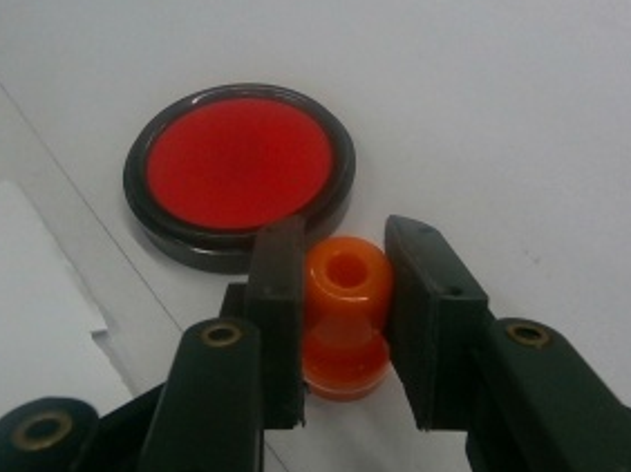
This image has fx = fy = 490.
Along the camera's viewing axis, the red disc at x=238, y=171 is 14.4 cm out.
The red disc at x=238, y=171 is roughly 5.5 cm across.
